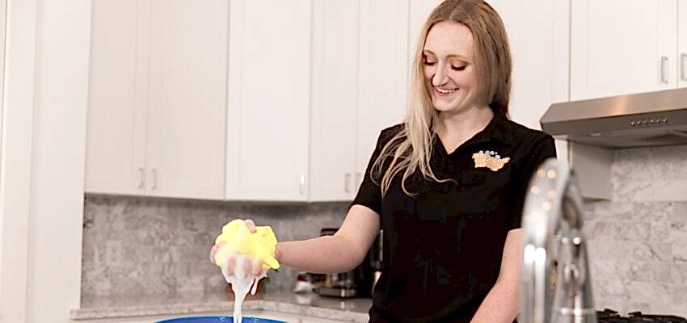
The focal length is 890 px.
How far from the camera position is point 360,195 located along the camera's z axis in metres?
1.79

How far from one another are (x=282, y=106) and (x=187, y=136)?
17.0 inches

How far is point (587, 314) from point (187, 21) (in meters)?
3.13

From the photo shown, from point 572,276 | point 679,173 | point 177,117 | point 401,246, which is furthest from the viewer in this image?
point 177,117

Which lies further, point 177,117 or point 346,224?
point 177,117

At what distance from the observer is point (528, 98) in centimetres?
291

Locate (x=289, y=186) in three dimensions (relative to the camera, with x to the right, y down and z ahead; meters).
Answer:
(-0.23, 0.10, 3.73)

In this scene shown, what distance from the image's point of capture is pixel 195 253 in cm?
399

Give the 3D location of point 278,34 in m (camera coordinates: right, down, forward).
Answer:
(-0.28, -0.54, 3.77)

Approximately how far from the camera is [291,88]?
148 inches

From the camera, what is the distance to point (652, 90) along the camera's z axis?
2.58m

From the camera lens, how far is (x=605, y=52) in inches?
107

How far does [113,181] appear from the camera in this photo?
3342 millimetres

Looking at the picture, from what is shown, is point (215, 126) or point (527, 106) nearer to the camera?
point (527, 106)

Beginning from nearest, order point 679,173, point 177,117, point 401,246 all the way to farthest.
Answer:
point 401,246
point 679,173
point 177,117

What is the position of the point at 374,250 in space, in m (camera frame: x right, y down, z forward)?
(0.13, 0.37, 3.66)

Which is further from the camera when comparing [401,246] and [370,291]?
[370,291]

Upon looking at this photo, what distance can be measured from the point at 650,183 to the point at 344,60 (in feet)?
4.38

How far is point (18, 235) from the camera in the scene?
9.95 feet

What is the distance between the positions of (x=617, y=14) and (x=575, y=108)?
323 mm

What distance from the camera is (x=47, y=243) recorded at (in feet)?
10.3

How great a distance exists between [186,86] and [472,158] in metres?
2.12

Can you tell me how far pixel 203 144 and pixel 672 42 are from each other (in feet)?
6.14
